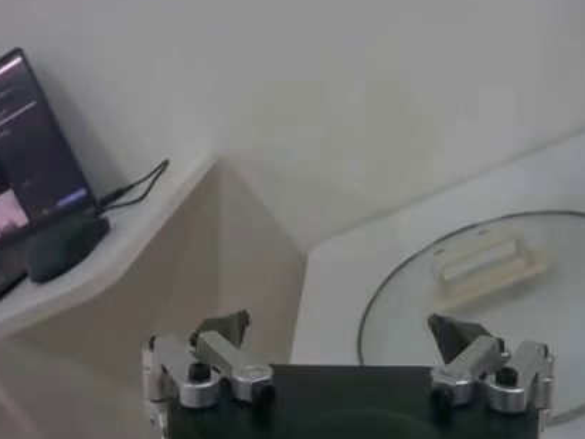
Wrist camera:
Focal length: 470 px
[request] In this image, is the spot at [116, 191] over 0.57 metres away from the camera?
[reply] yes
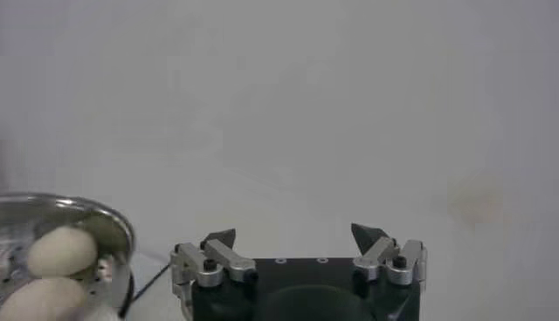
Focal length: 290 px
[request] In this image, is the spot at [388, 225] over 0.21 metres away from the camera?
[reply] yes
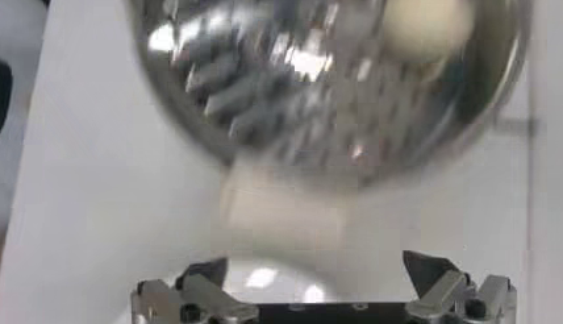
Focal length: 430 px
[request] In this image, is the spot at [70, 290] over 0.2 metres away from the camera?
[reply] yes
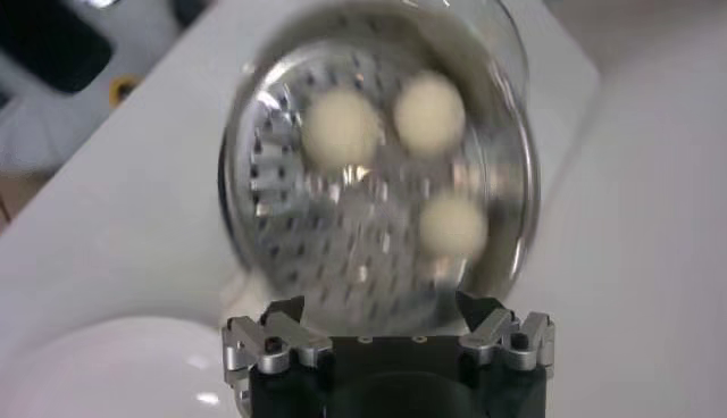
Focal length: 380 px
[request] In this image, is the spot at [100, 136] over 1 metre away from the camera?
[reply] no
